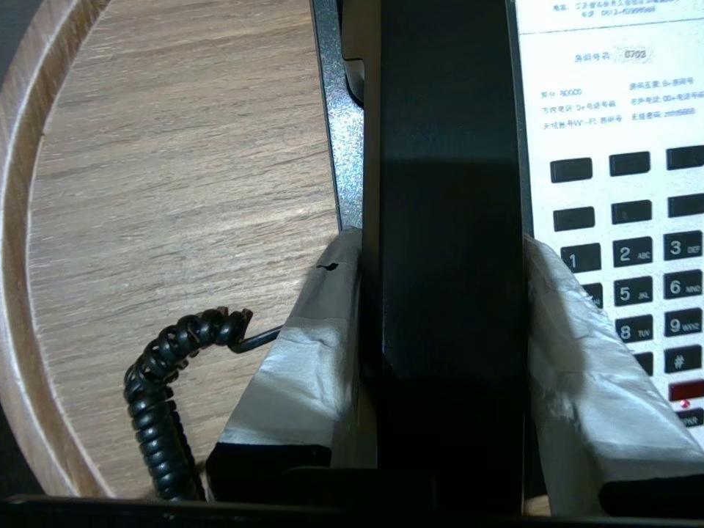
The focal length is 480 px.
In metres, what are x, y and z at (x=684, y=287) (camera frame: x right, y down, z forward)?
(0.131, 0.009, 0.175)

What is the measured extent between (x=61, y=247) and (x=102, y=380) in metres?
0.062

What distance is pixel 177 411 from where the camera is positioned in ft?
0.740

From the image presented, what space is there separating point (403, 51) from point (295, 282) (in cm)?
13.7

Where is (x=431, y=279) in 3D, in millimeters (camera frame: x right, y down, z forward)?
(16, 3, 93)

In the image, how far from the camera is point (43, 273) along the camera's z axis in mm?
223

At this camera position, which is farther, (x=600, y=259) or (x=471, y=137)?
(x=600, y=259)

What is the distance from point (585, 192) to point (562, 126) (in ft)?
0.085

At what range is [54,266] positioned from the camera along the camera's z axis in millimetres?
223

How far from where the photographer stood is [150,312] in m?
0.224

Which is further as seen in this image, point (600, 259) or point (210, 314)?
point (210, 314)

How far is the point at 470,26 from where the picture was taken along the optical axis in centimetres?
10.3

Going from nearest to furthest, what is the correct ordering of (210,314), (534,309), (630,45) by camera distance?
(534,309) < (630,45) < (210,314)

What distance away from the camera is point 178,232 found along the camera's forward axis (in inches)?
8.77

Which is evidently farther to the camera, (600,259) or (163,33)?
(163,33)

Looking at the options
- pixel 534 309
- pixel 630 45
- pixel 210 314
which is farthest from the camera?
pixel 210 314

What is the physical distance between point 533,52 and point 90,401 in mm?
237

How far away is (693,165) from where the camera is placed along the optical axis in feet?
0.553

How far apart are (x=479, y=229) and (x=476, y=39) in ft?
0.140

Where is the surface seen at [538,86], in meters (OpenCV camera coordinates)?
(0.068, -0.064, 0.168)

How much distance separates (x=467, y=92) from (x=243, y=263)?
148 millimetres

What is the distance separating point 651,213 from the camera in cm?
17.1

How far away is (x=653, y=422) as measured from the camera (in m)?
0.061
